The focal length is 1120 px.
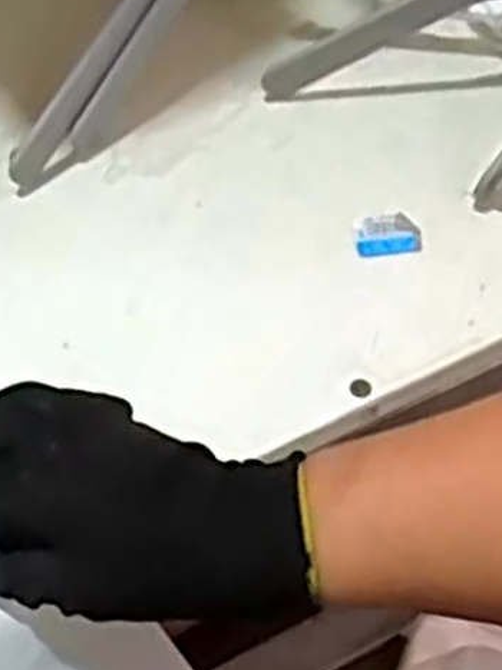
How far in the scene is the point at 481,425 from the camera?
396 mm

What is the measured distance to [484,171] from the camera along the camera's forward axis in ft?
1.846

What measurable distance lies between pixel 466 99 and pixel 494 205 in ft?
0.256

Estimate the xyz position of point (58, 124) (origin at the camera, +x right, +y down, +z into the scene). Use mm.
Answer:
(-98, -106, 564)

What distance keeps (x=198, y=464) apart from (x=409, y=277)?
0.159 meters

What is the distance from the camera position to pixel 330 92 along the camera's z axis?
0.605 metres

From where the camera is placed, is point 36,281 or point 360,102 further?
point 360,102

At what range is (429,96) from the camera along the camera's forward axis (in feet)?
1.984

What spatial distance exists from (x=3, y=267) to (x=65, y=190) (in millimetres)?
56

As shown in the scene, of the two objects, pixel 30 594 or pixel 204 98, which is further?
pixel 204 98

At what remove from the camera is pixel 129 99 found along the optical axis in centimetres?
57.9

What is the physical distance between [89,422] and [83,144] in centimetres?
18.3

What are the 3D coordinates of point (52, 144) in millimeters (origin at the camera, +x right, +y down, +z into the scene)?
(-100, -96, 564)

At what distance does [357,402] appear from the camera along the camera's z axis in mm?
499

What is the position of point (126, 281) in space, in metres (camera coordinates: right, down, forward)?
(-0.059, -0.025, 0.527)

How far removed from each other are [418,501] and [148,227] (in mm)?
226

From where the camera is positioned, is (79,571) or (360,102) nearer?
(79,571)

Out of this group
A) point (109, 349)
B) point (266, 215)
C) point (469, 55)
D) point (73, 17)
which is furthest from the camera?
point (73, 17)

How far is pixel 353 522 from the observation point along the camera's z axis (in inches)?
15.31

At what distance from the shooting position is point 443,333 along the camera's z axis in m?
0.522

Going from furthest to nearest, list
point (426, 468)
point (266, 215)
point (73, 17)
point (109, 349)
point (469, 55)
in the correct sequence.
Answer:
point (73, 17), point (469, 55), point (266, 215), point (109, 349), point (426, 468)

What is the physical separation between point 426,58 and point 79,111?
0.196 meters

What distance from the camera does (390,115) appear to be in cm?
60.1
